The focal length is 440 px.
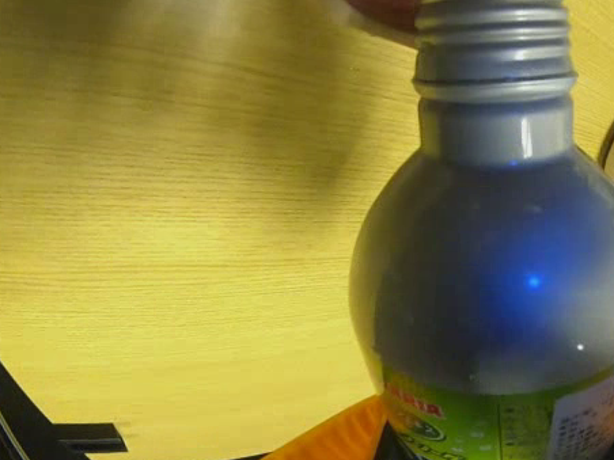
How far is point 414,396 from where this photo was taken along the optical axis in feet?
0.27

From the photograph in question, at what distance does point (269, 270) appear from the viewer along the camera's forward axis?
32.2 centimetres

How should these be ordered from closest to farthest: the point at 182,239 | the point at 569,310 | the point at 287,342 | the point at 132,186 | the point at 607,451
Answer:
the point at 569,310
the point at 607,451
the point at 132,186
the point at 182,239
the point at 287,342

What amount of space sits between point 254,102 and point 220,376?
0.28m

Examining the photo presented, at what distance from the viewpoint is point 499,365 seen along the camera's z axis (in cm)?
6.7

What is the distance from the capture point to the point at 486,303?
2.59 inches

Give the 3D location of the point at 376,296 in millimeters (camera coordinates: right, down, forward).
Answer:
(13, 14, 83)

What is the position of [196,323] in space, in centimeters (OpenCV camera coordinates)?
(-9.2, 7.9, 33.5)

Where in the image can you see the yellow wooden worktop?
(107, 185)

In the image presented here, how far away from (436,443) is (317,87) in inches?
7.90

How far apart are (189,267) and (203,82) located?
139 millimetres

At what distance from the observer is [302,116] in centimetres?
24.0

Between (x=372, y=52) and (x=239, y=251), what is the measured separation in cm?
16.4

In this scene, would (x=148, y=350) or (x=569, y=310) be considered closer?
(x=569, y=310)

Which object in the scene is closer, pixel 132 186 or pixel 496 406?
pixel 496 406

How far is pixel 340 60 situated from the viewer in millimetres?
220

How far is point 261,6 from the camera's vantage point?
0.19m

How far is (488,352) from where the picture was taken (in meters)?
0.07
